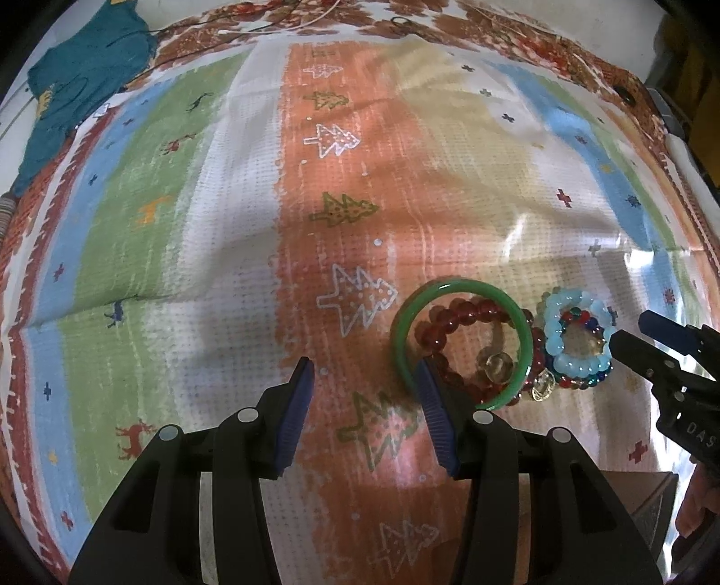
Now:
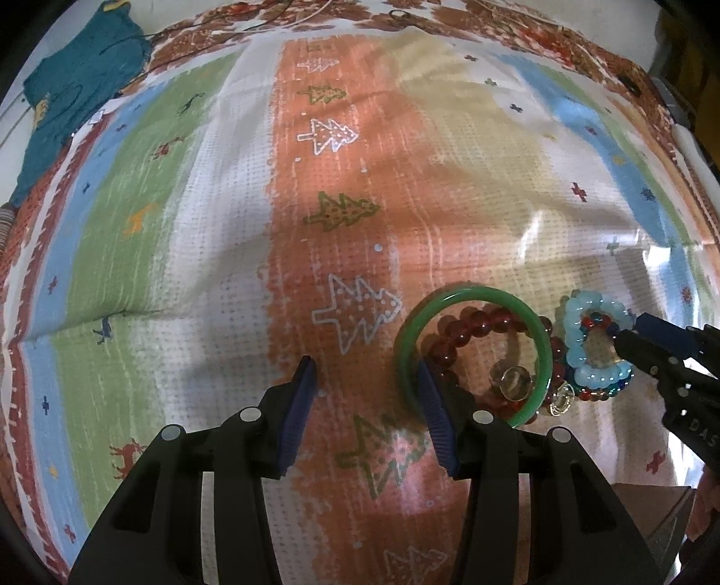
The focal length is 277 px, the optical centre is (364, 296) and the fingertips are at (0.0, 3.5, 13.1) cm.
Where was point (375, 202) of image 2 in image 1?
[375, 203]
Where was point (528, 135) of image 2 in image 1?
[518, 144]
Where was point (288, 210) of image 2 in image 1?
[295, 207]
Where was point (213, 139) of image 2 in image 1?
[223, 138]
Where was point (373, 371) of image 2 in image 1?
[371, 352]
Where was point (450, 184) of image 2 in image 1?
[443, 188]
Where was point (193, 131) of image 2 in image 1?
[203, 129]
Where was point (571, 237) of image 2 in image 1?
[553, 238]
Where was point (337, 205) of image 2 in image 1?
[339, 205]
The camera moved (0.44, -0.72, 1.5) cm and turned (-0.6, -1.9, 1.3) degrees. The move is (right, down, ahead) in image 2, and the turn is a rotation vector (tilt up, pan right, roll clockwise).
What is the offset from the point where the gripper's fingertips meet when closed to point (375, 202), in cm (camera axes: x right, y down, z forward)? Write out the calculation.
In image 1: (375, 203)
Lens distortion: small
With the camera's turn undone = (375, 203) rotated by (0.6, 1.9, -1.3) degrees = (382, 199)
Parallax in x = 382 - 375 = 7 px, too small to triangulate
Estimated depth: about 15.2 cm
Right of the camera: about 0.6 cm
Down from the camera: about -5.4 cm
Offset = (right, down, depth) - fingertips = (0.6, -5.4, 15.2) - (0.0, 3.5, 13.1) = (0.6, -8.9, 2.1) cm
Is that point where the fingertips would close? no
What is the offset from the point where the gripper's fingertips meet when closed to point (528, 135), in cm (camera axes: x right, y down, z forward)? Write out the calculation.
In image 1: (518, 144)
Lens distortion: too large to triangulate
Estimated depth: about 18.1 cm
Right of the camera: about 14.4 cm
Down from the camera: about -14.2 cm
Offset = (right, down, depth) - fingertips = (14.4, -14.2, 18.1) - (0.0, 3.5, 13.1) = (14.4, -17.7, 5.0) cm
Is that point where the fingertips would close? no
